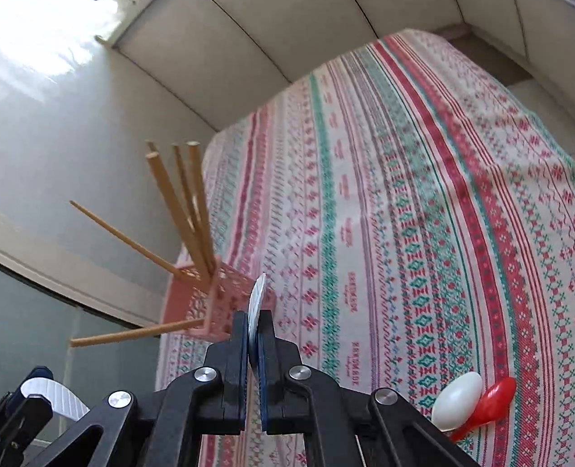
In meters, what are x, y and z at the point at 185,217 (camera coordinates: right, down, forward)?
(-0.076, -0.013, 0.199)

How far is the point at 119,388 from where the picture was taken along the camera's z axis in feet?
1.261

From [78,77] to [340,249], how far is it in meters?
0.927

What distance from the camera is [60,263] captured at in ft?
1.176

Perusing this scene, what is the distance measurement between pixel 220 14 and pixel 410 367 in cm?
107.6

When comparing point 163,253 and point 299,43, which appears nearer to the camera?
point 163,253

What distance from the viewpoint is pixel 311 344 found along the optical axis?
26.8 centimetres

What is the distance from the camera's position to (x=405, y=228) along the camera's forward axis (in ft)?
0.883

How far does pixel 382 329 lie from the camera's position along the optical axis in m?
0.238

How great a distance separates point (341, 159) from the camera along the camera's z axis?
37.5 cm

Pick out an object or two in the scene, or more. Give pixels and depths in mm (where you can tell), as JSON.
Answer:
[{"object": "white rice paddle", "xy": [257, 299]}, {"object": "pink lattice basket", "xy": [215, 304], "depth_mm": 232}, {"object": "patterned tablecloth", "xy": [441, 214], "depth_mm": 253}, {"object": "white spoon", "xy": [457, 401], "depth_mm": 156}, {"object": "red spoon", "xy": [495, 397]}]

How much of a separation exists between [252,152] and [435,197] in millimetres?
357

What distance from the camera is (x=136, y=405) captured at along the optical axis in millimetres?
59

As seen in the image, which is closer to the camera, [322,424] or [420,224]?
[322,424]

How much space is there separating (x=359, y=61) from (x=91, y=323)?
0.712 m

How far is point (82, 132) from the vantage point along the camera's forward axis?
1.903 ft

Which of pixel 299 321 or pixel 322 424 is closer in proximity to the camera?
pixel 322 424

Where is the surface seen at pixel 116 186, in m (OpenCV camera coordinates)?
(-0.461, -0.136, 0.646)
